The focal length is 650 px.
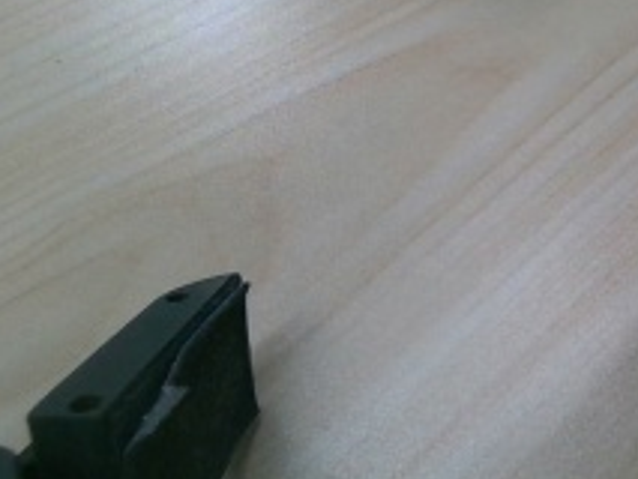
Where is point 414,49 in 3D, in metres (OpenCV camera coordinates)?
(0.022, -0.042, 0.145)

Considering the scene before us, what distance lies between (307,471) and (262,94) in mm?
80

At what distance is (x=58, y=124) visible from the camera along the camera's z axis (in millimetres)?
147

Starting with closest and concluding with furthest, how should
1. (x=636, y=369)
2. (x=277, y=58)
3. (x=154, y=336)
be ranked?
(x=154, y=336)
(x=636, y=369)
(x=277, y=58)

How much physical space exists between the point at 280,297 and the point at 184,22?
0.075m

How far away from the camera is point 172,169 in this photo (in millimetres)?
137

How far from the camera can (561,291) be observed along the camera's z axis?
11.1cm

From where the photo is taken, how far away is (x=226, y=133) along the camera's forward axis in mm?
140

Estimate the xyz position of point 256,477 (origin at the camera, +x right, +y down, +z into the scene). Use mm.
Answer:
(-10, 38, 104)

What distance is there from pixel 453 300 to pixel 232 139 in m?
0.058

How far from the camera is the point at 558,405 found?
0.101 meters

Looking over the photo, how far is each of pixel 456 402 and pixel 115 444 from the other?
0.058 metres

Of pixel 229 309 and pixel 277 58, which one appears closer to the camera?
pixel 229 309

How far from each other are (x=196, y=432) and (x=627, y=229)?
84 millimetres

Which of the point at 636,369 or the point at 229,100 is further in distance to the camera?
the point at 229,100

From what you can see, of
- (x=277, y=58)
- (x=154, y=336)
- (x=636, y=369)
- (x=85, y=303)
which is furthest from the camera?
(x=277, y=58)

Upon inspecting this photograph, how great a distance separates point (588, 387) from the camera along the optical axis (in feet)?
0.332

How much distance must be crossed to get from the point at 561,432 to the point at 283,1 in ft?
0.377

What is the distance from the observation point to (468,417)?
0.103 metres

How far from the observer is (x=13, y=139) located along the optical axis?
147 millimetres

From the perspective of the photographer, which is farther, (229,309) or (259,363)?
(259,363)

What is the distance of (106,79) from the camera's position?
152 millimetres

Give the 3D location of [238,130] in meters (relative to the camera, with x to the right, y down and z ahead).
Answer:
(-0.016, -0.022, 0.140)
